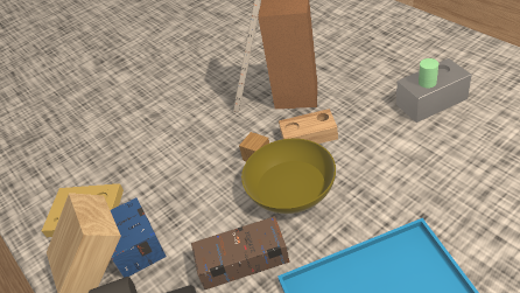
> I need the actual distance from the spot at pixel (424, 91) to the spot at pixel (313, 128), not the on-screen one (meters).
0.154 m
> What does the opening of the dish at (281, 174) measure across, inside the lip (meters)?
0.112 m
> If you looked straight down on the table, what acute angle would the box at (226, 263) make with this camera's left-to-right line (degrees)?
15°
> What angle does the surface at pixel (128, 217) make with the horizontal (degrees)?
0°
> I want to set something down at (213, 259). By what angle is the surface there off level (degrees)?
0°
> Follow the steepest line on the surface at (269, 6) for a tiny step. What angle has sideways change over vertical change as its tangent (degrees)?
90°
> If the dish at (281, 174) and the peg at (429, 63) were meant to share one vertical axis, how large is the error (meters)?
0.230 m
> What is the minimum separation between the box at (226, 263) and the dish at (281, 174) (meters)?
0.011 m
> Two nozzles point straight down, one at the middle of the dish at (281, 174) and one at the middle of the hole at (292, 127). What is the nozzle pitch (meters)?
0.090 m
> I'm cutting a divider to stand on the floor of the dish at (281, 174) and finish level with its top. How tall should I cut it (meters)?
0.027 m
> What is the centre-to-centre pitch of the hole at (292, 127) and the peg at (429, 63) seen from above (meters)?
0.189 m
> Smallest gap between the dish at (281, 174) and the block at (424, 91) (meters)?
0.141 m
